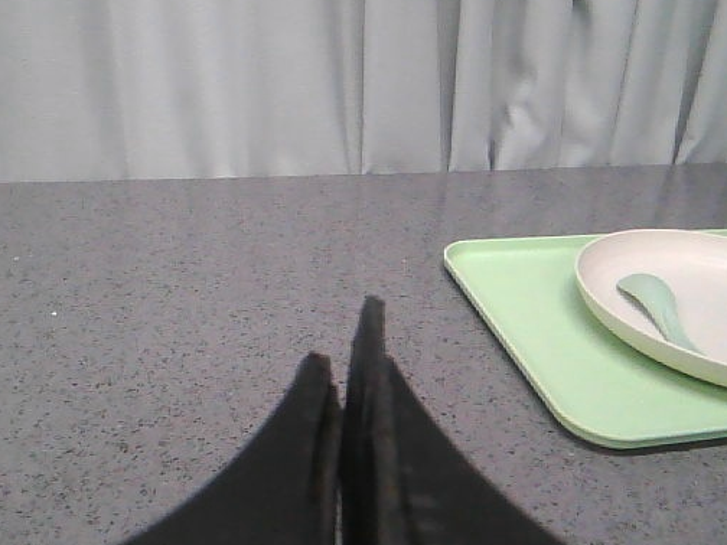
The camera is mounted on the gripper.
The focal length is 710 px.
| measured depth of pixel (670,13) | 836 millimeters |
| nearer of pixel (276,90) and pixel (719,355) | pixel (719,355) |
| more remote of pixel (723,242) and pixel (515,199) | pixel (515,199) |
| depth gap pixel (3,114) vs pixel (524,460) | 303 millimeters |
